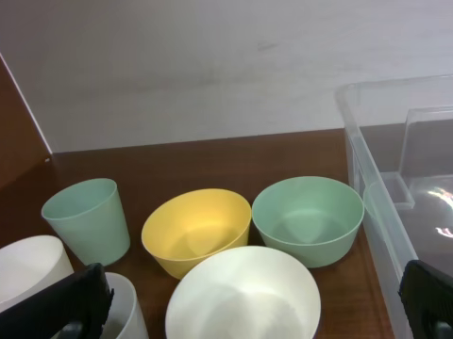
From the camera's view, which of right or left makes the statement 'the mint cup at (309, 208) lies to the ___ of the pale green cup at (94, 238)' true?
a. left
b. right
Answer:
b
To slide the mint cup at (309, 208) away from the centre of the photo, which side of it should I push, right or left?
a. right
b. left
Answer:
b
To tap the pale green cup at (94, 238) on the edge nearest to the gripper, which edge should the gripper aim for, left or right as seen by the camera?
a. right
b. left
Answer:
a
